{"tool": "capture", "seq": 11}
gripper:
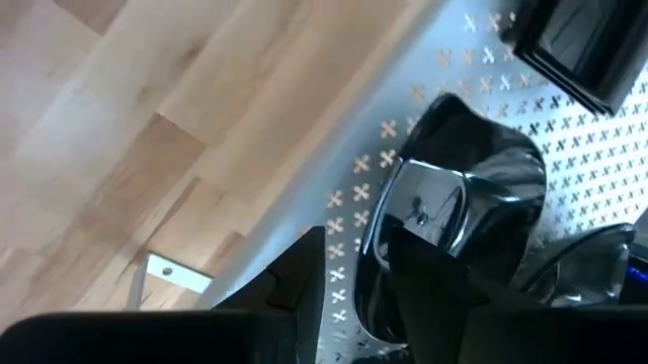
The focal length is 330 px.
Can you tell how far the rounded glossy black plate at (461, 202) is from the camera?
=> Close to 13.5 cm.
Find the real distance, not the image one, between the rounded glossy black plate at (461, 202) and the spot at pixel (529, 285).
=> The distance is about 6.6 cm.
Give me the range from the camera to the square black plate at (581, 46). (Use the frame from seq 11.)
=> The depth is 12.5 cm.
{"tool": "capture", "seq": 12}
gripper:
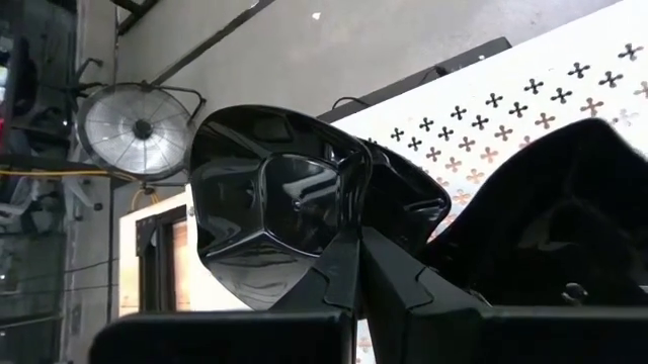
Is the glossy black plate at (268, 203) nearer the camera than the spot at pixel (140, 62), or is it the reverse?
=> The glossy black plate at (268, 203) is closer.
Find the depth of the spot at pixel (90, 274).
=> Close to 266.4 cm.
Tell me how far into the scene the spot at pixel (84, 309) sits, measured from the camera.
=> Close to 264.2 cm.
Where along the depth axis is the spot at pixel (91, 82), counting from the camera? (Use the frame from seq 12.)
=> It's about 298.0 cm away.
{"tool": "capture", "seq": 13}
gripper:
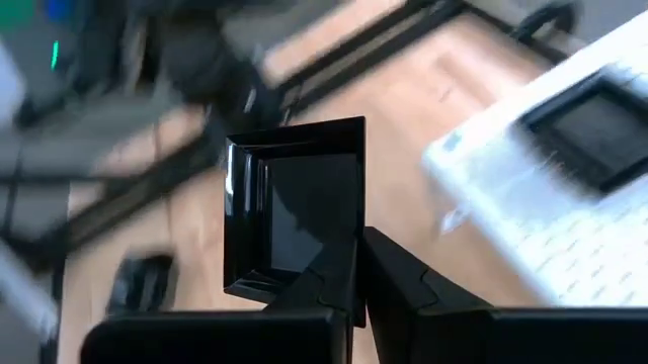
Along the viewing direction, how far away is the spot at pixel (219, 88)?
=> Somewhere near 41.6 cm.
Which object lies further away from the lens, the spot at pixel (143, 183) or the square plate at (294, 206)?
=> The spot at pixel (143, 183), it's more distant.
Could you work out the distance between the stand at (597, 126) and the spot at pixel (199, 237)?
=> Estimated: 42.9 cm.
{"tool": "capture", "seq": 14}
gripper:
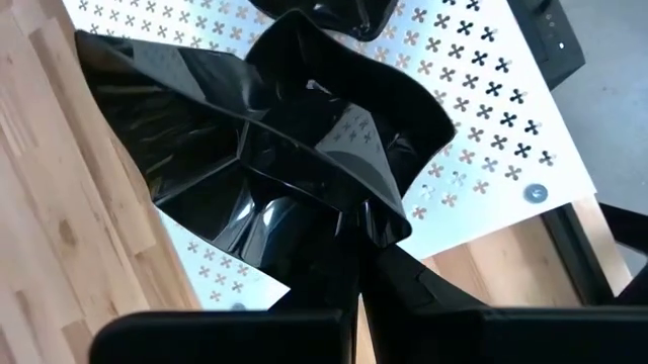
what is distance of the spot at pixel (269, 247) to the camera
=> Somewhere near 11.0 cm.
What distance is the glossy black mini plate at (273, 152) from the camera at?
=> It's about 9.5 cm away.
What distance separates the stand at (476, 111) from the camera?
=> Around 15.5 cm.
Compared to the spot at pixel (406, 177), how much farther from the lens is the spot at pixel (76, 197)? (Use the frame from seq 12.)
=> Roughly 274.1 cm.
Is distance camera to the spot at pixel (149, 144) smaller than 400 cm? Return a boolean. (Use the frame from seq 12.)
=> True
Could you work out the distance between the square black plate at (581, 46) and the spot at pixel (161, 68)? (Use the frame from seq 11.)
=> ~21.4 cm
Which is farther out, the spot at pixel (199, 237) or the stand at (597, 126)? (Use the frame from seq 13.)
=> The spot at pixel (199, 237), it's more distant.
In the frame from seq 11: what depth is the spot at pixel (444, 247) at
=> The depth is 14.1 cm.
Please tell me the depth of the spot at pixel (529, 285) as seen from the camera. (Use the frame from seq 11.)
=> Somewhere near 16.1 cm.
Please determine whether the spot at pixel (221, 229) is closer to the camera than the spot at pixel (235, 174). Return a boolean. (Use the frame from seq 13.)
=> False
